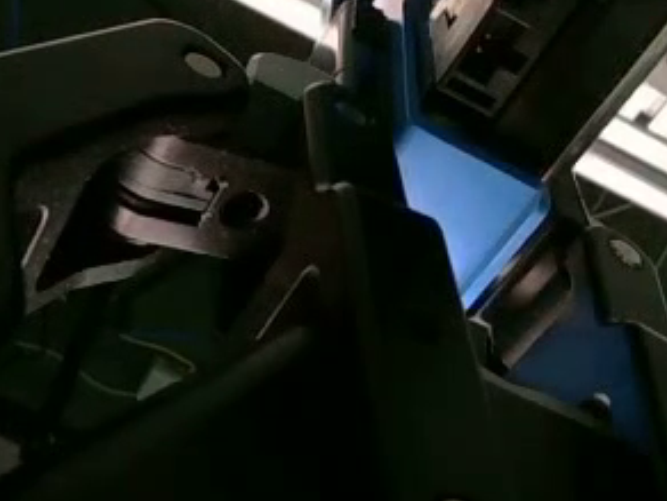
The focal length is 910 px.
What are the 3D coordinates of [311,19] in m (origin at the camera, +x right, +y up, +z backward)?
(-0.010, 0.105, -0.402)

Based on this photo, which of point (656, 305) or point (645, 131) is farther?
point (645, 131)

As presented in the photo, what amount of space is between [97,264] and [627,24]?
0.077 metres

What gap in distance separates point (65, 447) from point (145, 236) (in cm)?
4.2

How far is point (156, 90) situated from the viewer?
0.101m

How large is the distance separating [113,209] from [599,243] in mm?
67

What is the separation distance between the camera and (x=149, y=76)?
10.2 centimetres

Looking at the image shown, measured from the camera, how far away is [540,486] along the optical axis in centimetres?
8.4

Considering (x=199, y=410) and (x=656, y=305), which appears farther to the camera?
(x=656, y=305)

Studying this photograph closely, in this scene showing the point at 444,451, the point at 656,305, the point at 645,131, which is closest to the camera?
the point at 444,451

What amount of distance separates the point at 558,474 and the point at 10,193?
5.6 centimetres

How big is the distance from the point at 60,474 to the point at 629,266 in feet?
0.280

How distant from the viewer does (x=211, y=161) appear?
0.106 metres

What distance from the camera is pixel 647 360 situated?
0.100 metres

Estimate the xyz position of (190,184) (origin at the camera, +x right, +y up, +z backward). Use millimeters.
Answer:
(-17, 8, -107)

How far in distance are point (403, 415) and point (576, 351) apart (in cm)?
4.6

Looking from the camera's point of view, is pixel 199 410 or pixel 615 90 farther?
pixel 615 90

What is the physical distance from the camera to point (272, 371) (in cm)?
8.3

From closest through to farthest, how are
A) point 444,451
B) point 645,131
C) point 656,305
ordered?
point 444,451, point 656,305, point 645,131

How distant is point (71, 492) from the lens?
0.065 metres

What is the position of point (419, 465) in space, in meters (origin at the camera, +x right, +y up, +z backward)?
(0.007, -0.016, -0.071)

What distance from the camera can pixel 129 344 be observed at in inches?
63.84

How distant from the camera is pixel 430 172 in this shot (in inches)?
5.20
